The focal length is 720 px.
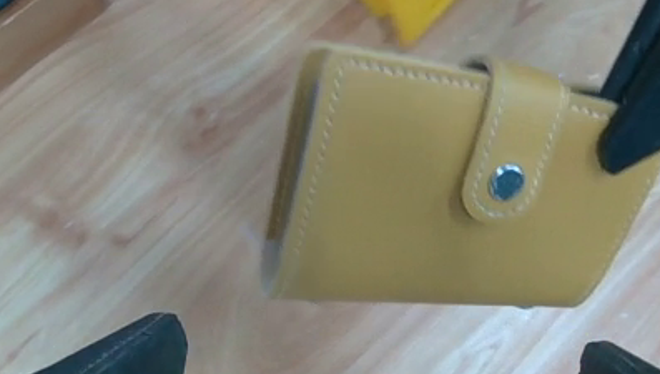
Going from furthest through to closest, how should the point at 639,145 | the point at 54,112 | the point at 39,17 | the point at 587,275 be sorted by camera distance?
the point at 54,112
the point at 39,17
the point at 587,275
the point at 639,145

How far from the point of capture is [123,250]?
0.366 meters

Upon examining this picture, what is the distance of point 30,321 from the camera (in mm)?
354

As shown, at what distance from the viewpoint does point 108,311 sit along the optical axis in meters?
0.359

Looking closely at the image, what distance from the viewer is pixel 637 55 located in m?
0.174

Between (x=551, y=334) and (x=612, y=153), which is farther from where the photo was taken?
(x=551, y=334)

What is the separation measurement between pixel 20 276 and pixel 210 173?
4.16 inches

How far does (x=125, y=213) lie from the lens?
1.215 ft

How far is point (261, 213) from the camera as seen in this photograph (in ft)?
1.241

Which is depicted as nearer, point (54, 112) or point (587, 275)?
point (587, 275)

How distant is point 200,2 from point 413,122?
26.0 centimetres

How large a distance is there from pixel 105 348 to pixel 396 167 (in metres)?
0.078

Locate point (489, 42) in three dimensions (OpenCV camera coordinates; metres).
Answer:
(0.091, -0.081, 0.413)

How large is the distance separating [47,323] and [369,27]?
22.9 centimetres

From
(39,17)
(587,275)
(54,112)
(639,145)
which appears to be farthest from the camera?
(54,112)

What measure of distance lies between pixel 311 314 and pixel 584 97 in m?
0.223

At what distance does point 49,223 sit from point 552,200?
266 mm

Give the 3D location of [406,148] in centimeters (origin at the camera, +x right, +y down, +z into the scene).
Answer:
(1.8, -0.9, 17.2)

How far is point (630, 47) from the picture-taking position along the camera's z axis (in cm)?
17.5

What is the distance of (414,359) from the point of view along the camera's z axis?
14.58 inches

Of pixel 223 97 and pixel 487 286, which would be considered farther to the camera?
pixel 223 97

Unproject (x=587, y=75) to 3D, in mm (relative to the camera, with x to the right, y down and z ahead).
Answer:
(150, -64, 416)

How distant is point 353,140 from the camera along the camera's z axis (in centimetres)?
16.7
